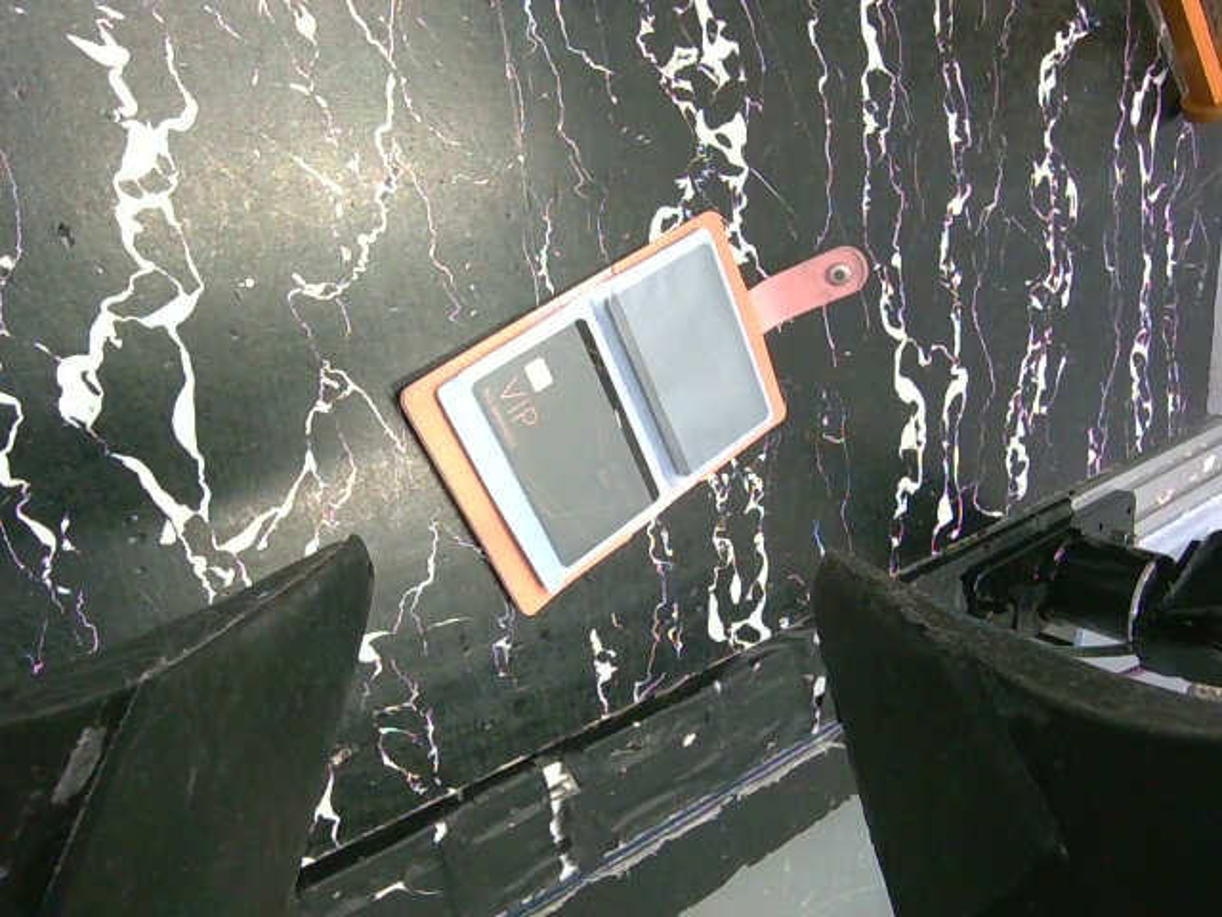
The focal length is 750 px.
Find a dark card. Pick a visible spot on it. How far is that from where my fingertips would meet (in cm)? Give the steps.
Where the fingertips would meet: at (588, 559), depth ~ 14.9 cm
Dark card: at (548, 402), depth ~ 28.6 cm
Ahead = object depth - fingertip depth = 28.6 - 14.9 = 13.7 cm
Right of the fingertips ~ -1.7 cm
Down from the fingertips ~ -4.2 cm
Straight-line distance = sqrt(ahead**2 + right**2 + down**2) = sqrt(13.7**2 + (-1.7)**2 + (-4.2)**2) = 14.4 cm
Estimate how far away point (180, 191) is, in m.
0.220
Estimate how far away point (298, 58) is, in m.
0.230
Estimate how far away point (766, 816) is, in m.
0.404
